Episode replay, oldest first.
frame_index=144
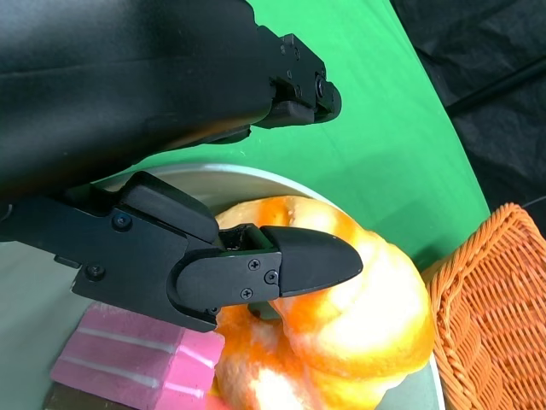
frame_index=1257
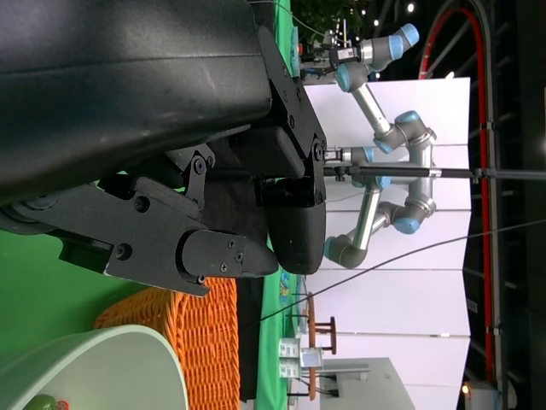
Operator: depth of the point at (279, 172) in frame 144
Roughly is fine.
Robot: 26 cm or so.
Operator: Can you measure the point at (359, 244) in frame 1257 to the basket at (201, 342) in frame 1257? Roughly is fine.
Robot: 121 cm or so.
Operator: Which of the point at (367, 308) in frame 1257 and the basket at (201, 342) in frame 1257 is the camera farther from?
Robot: The point at (367, 308) in frame 1257, by depth.
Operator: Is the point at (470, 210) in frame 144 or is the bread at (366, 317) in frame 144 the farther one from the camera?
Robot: Looks like the point at (470, 210) in frame 144.
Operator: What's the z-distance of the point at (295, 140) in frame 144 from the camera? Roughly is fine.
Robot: It's about 28 cm away.
